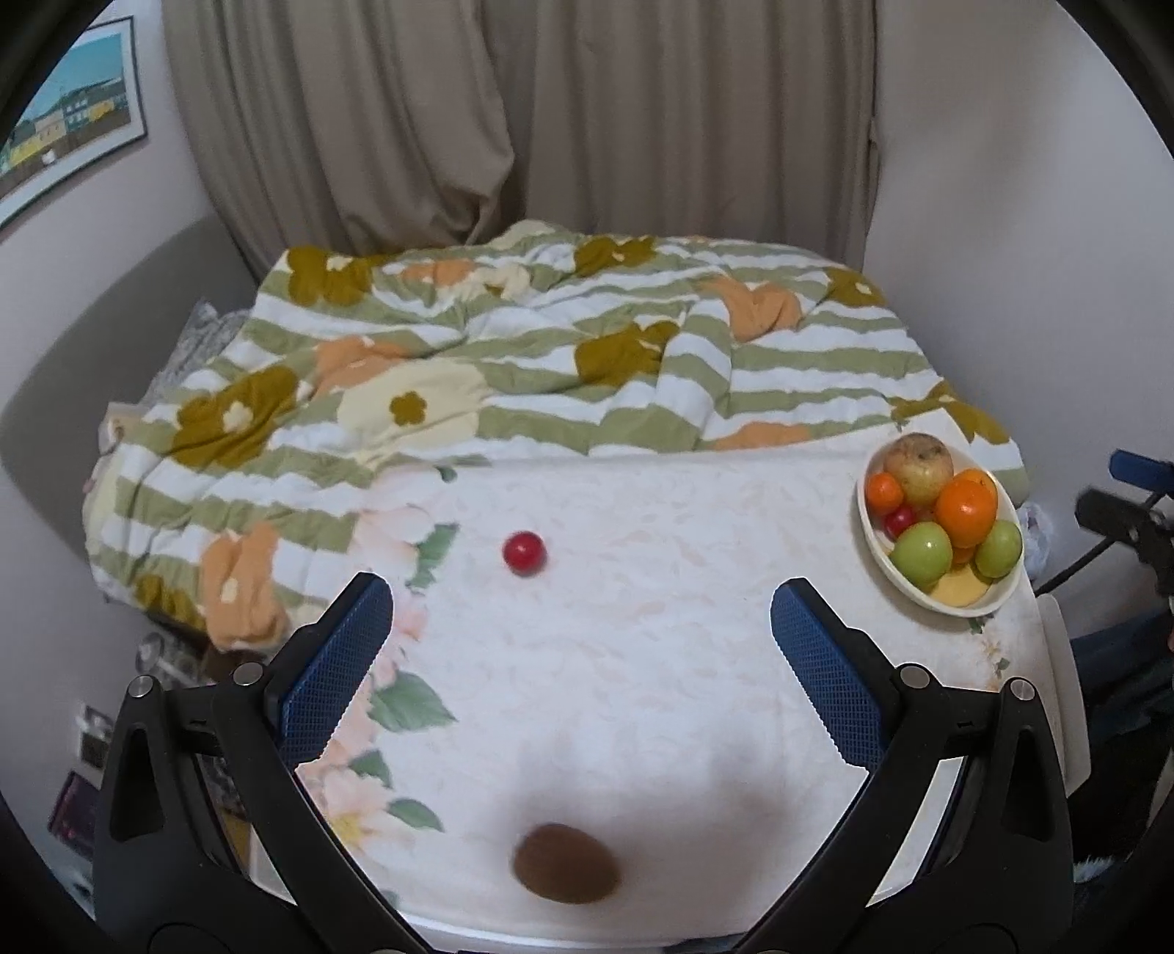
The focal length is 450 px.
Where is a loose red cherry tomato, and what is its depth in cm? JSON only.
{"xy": [523, 552], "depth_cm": 33.4}
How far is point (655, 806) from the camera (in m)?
0.218
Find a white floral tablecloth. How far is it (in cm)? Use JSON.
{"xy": [624, 661], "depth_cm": 29.2}
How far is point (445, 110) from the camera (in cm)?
91.0
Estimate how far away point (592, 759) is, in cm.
24.5
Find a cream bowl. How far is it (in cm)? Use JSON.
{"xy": [928, 598], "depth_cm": 25.6}
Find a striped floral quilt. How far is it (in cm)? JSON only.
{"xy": [514, 368], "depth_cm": 78.4}
